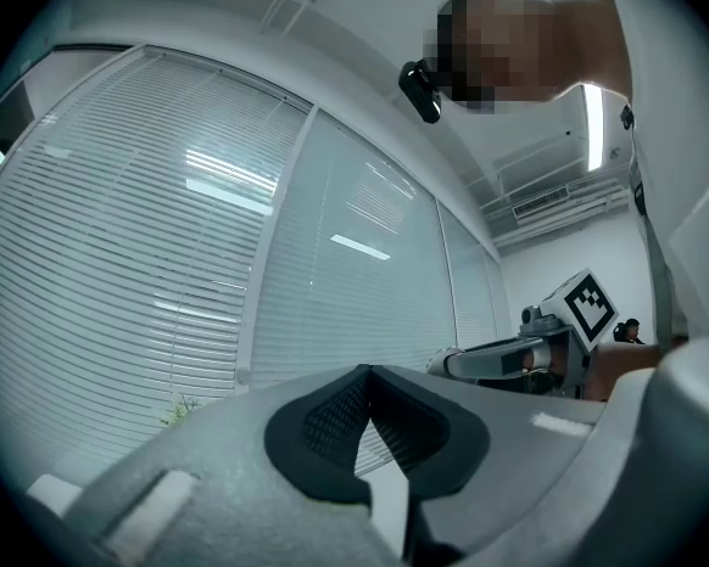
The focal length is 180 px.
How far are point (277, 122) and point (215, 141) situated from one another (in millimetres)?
309

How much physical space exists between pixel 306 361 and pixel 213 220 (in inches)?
18.33

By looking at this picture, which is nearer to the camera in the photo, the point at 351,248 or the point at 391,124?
the point at 351,248

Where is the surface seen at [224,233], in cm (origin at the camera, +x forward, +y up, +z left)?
(43.3, 13.5, 35.2)

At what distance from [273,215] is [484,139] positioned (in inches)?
98.56

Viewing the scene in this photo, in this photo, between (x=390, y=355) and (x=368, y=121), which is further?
(x=368, y=121)

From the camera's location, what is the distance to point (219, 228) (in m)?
0.427

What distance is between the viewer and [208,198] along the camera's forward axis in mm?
417

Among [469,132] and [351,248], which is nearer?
[351,248]

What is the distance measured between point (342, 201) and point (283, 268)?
39.1cm

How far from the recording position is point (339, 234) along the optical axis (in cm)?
66.6

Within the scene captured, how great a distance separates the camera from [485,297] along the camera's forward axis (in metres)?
1.557

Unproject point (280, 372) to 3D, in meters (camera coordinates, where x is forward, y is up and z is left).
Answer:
(0.440, -0.234, 0.194)

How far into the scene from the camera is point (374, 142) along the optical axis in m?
0.968

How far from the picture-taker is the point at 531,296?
210.8 cm

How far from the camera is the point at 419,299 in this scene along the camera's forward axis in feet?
2.821

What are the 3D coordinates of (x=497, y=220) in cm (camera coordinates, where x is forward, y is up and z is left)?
(258.7, 109.4, -248.3)

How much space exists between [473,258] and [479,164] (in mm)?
1428

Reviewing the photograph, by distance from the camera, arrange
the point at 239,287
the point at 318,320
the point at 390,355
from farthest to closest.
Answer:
the point at 390,355 → the point at 318,320 → the point at 239,287

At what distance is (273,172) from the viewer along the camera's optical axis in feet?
1.828

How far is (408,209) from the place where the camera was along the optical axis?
101.9 centimetres

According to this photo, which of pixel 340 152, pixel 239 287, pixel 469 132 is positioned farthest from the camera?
pixel 469 132

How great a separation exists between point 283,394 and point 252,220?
0.543 m
